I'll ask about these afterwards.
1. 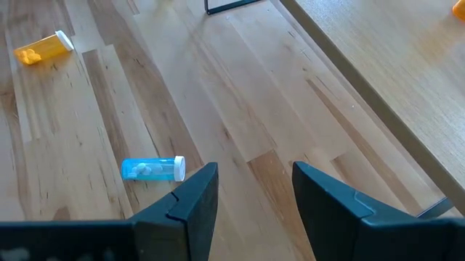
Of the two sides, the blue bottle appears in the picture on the left.
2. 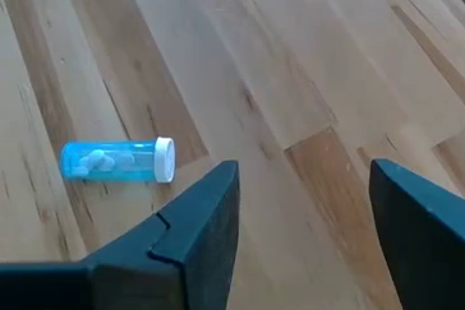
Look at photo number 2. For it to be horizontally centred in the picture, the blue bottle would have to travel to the right.
